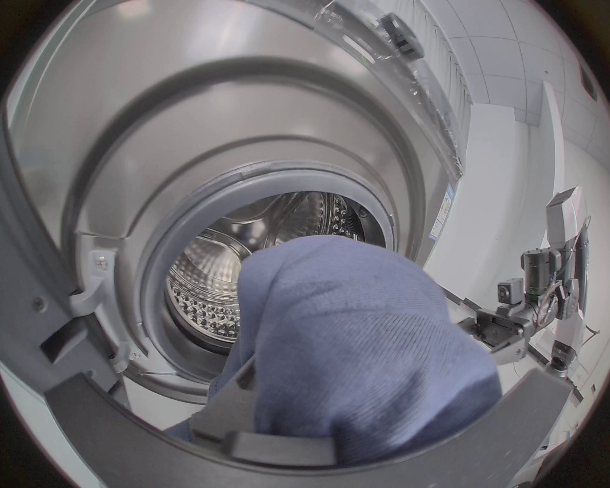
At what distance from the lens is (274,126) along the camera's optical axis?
103 millimetres

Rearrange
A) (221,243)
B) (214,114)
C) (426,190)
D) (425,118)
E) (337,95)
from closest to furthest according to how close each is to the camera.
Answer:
(214,114) → (337,95) → (425,118) → (426,190) → (221,243)

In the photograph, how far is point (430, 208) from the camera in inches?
9.59

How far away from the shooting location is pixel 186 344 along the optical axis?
0.523 feet

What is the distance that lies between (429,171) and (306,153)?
0.20m

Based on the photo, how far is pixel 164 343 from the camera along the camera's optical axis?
0.12 meters

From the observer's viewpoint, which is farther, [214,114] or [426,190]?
[426,190]

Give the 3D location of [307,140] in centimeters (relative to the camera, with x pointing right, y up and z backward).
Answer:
(0.2, 8.2, -11.9)

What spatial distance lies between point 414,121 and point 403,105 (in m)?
0.03

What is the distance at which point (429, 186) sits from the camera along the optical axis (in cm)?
21.5

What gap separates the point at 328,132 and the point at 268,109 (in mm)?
53

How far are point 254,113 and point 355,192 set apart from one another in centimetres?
11.2

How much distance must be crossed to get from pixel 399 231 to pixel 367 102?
18.2cm

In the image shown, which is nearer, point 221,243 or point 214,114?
point 214,114

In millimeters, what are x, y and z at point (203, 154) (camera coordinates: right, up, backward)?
(-67, 59, -90)

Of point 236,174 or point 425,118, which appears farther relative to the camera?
point 425,118

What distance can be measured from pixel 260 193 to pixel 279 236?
354 mm

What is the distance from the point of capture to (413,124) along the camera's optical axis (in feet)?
0.48

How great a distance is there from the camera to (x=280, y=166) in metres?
0.11

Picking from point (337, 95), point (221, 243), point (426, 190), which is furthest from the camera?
point (221, 243)

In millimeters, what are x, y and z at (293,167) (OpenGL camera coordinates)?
(-9, 57, -118)

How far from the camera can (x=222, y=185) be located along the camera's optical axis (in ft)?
0.33

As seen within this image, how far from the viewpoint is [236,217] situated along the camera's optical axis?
1.312ft
